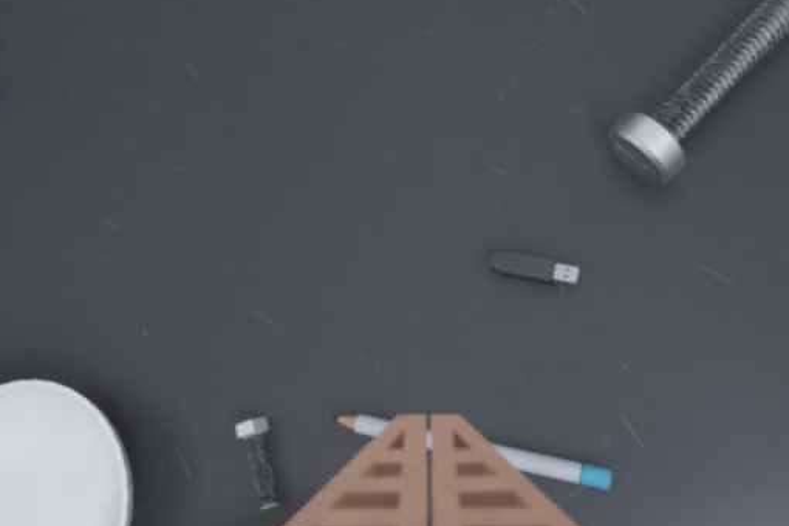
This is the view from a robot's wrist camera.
### how far left or right do the fingers have to go to be in line with the pen
Give it in m.
right 0.043

### To line the tool tip up with the pen, do you move up or down in the image?
down

### The bolt at [257, 458] within 0.1 m of the fingers' ends?
No

### Looking at this frame, should the TCP go left to align with the plug?
No

### Estimate the left/right move needed to align the gripper with the bowl at [50, 509]. Give it in m.
left 0.207

